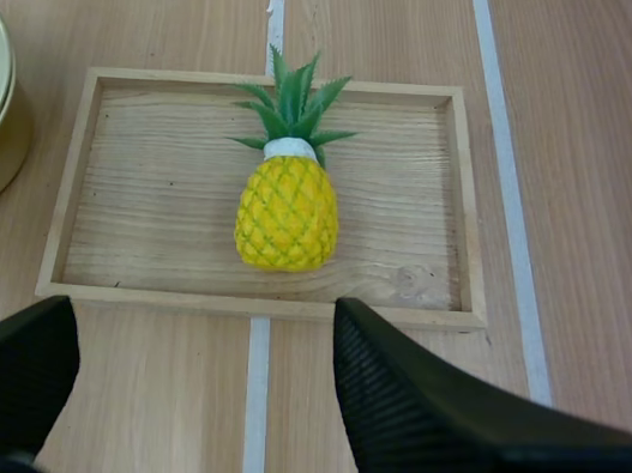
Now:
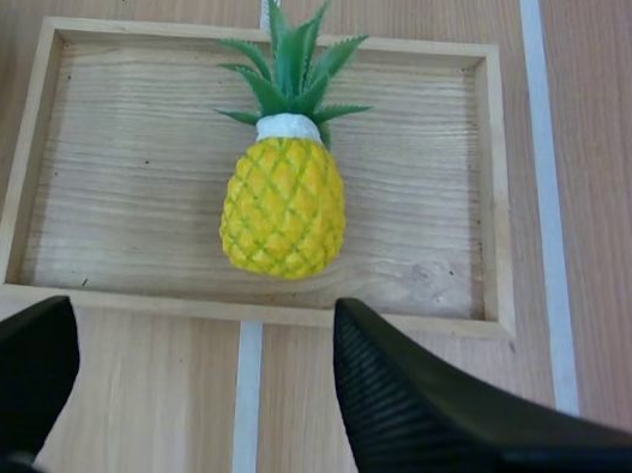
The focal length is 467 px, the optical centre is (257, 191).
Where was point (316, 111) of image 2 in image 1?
[312, 136]
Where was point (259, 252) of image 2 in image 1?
[267, 246]
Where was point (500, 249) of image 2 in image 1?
[471, 251]
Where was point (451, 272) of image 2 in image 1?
[431, 274]
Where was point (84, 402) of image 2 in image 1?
[113, 390]
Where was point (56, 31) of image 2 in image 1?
[99, 78]
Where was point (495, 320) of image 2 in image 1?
[470, 311]
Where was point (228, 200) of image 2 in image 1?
[241, 207]
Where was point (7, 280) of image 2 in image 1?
[53, 280]
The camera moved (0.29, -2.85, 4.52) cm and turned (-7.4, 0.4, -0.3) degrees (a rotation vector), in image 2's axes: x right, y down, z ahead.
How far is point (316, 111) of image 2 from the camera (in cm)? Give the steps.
In image 1: (312, 136)
Lens distortion: small
Corrected for the turn = (312, 136) rotated by (7.4, -0.4, 0.3) degrees = (310, 74)
Parallax in y = 74 − 111 = -37 px
Pixels from centre = 74 − 191 = -117 px
Depth = (focal length × move down − pixels from centre × move ahead) / parallax = (467 × (-2.85) − (-117) × 4.52) / (-37) = (-1330.95 − (-528.84)) / (-37) = -802.11 / (-37) = 21.7 cm
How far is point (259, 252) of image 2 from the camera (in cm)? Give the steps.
In image 1: (267, 246)
Lens distortion: small
Corrected for the turn = (267, 246) rotated by (7.4, -0.4, 0.3) degrees = (264, 185)
Parallax in y = 185 − 252 = -67 px
Pixels from centre = 185 − 191 = -6 px
Depth = (focal length × move down − pixels from centre × move ahead) / parallax = (467 × (-2.85) − (-6) × 4.52) / (-67) = (-1330.95 − (-27.12)) / (-67) = -1303.83 / (-67) = 19.5 cm
